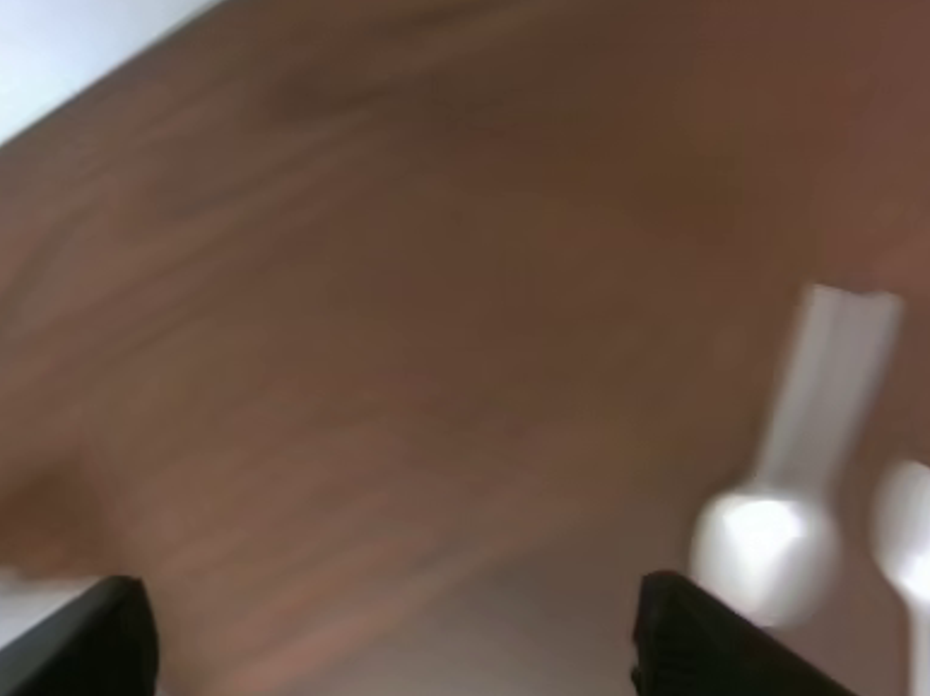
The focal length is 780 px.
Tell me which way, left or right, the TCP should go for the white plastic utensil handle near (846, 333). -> Right, no doubt.
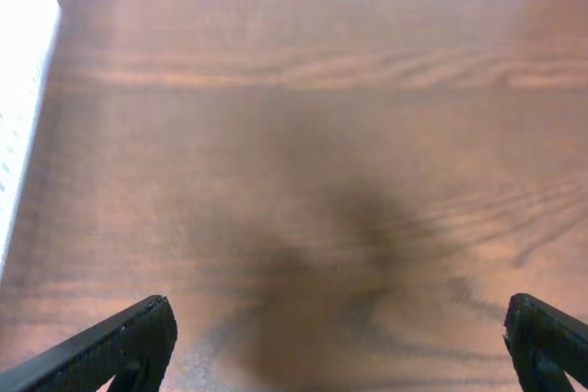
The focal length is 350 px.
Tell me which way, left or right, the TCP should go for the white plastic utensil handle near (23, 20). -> Left, no doubt.
